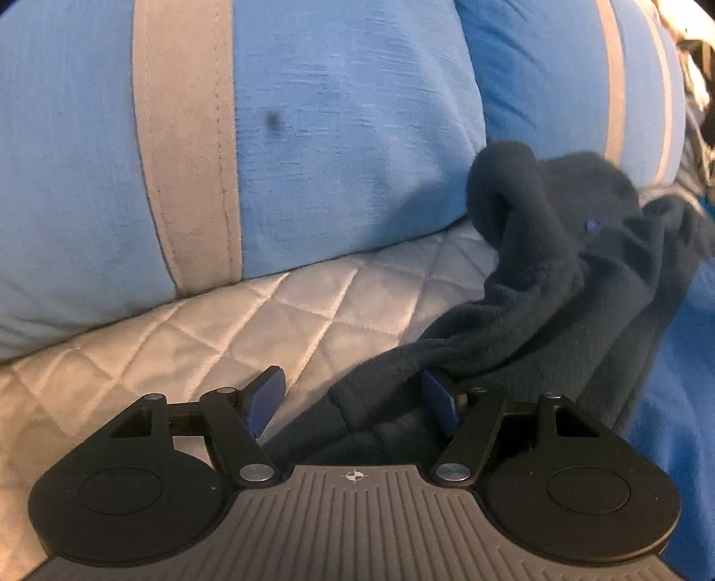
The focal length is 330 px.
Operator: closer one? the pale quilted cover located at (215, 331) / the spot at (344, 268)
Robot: The pale quilted cover located at (215, 331) is closer.
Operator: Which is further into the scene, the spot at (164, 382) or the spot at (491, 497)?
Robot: It's the spot at (164, 382).
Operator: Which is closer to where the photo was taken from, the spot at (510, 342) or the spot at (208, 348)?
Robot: The spot at (510, 342), I think.
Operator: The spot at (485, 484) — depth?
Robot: About 2.2 inches.
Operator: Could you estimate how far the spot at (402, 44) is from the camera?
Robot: The depth is 5.6 inches.
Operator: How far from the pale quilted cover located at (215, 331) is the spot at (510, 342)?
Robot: The distance is about 5.8 inches.
